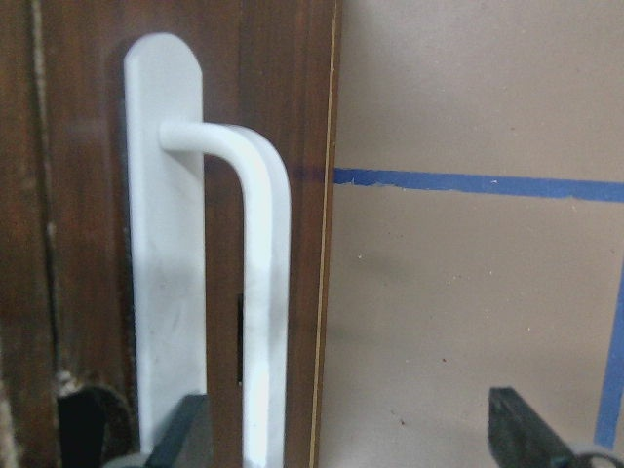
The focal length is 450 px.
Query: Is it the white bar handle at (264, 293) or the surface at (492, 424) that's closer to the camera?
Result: the white bar handle at (264, 293)
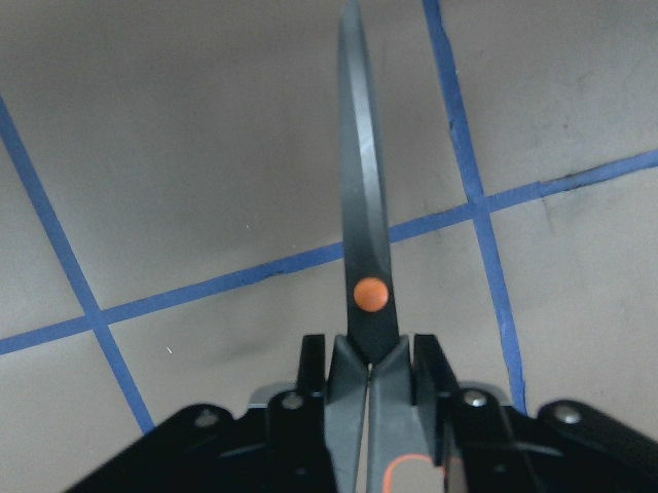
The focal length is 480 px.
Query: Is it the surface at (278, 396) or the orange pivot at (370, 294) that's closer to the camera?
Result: the surface at (278, 396)
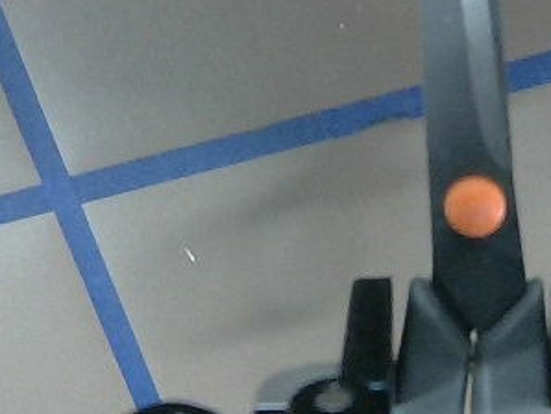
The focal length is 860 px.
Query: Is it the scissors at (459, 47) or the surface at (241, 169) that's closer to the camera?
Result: the scissors at (459, 47)
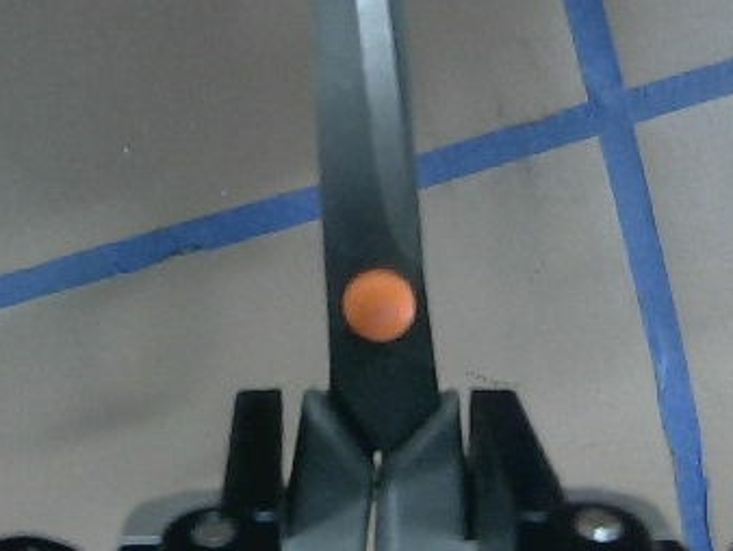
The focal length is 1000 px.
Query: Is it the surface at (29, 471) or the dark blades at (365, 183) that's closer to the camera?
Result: the dark blades at (365, 183)
